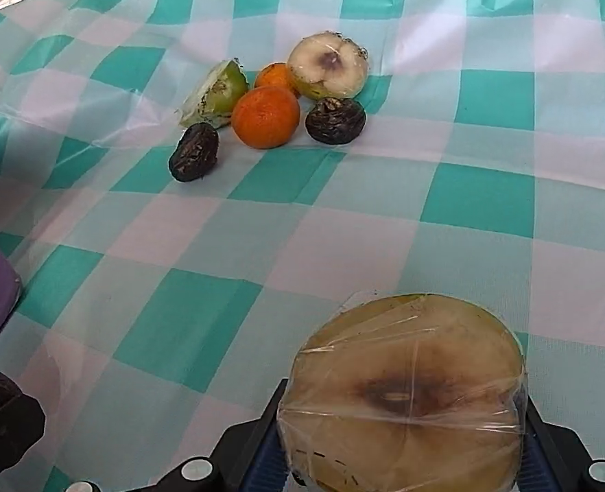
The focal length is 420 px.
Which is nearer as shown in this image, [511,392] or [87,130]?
[511,392]

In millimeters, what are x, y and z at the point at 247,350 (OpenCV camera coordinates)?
(-23, 41, 165)

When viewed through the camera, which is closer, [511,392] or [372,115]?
[511,392]

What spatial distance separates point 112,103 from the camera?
13.77 inches

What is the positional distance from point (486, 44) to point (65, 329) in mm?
343

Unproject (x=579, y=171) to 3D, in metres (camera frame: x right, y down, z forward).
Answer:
(0.161, -0.048, 0.209)

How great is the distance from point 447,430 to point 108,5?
1.760 feet

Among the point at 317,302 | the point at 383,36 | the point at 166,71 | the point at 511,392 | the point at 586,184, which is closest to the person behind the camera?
the point at 511,392

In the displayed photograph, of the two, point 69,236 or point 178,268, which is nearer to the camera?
point 178,268

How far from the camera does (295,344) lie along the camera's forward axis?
0.163 metres

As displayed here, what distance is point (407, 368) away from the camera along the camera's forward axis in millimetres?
96

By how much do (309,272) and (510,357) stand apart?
109 mm

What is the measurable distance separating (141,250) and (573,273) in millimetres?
224

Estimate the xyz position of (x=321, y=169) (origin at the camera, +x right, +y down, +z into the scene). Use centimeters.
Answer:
(1.0, -4.5, 25.1)

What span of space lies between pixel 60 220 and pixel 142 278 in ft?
0.421

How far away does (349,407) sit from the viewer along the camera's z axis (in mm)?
92

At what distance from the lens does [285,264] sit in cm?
19.7

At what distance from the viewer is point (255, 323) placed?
0.573ft

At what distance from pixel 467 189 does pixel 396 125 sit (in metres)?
0.089

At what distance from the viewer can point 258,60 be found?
37.0 centimetres

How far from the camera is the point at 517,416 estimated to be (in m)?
0.083

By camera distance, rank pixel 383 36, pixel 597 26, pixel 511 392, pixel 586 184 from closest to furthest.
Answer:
pixel 511 392, pixel 586 184, pixel 597 26, pixel 383 36

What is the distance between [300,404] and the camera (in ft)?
0.314
